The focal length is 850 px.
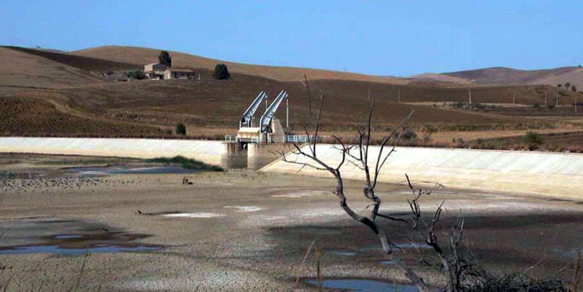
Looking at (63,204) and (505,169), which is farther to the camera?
(505,169)

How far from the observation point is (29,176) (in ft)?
147

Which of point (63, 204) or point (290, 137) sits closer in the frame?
point (63, 204)

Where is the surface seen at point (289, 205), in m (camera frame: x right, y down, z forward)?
(-0.09, 2.26, 32.25)

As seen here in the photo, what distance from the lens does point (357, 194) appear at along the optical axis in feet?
121

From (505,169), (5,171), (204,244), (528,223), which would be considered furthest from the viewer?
(5,171)

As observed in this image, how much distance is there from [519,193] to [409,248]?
18.3 m

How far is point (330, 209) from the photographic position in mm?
30286

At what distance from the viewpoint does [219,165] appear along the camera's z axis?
60.4m

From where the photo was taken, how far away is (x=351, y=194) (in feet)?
122

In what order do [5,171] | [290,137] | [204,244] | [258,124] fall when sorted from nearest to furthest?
[204,244]
[5,171]
[290,137]
[258,124]

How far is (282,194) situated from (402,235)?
14.7 metres

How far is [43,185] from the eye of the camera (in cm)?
3967

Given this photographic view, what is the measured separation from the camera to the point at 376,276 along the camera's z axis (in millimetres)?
17408

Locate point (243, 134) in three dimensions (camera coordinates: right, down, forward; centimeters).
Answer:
(-364, -83, 6421)

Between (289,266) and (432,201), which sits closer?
(289,266)

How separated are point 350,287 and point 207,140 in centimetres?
5214

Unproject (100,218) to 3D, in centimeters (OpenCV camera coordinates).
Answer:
(-619, 234, 2778)

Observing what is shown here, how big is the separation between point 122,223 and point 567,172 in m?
21.5

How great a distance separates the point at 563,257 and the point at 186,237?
9.80 metres

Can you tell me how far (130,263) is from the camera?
18929 mm

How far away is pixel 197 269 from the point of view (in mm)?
18293

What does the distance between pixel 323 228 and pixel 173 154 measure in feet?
140
